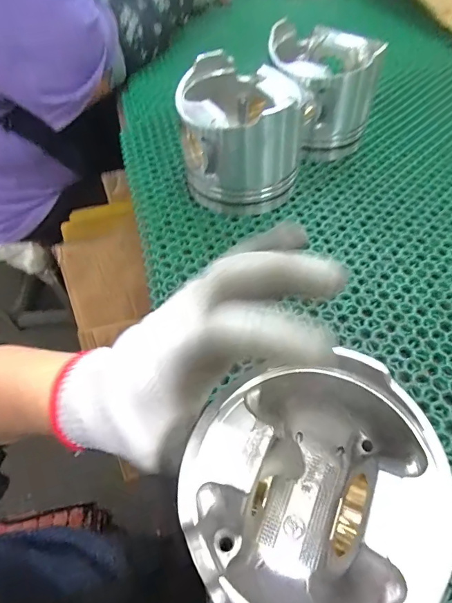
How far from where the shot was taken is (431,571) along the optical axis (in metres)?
0.145

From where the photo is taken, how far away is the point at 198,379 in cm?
16.7

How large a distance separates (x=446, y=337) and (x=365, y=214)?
0.142m

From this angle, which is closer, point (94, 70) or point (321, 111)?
point (321, 111)

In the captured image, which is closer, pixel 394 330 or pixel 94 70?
pixel 394 330

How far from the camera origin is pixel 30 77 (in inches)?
19.29

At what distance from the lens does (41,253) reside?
0.858 meters

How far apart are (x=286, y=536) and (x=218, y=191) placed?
284 millimetres

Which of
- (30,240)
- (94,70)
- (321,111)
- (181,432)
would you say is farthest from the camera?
(30,240)

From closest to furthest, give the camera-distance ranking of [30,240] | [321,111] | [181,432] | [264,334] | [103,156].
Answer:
[264,334], [181,432], [321,111], [103,156], [30,240]

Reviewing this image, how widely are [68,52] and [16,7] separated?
0.194ft

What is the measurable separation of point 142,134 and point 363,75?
9.58 inches

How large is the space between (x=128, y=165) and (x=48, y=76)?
166mm

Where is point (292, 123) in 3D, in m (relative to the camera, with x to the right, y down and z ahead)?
(0.055, -0.145, 0.329)

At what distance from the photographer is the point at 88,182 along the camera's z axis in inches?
28.07

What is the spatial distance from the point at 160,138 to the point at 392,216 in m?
0.268

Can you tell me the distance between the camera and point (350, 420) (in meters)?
0.211

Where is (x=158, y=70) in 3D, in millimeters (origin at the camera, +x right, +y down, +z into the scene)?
(-90, -312, 558)

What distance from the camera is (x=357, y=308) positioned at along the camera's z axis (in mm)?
318

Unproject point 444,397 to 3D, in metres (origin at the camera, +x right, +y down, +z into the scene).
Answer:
(0.151, 0.067, 0.270)

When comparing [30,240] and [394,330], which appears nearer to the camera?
[394,330]

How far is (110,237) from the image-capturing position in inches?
29.27

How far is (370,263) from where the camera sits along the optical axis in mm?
344
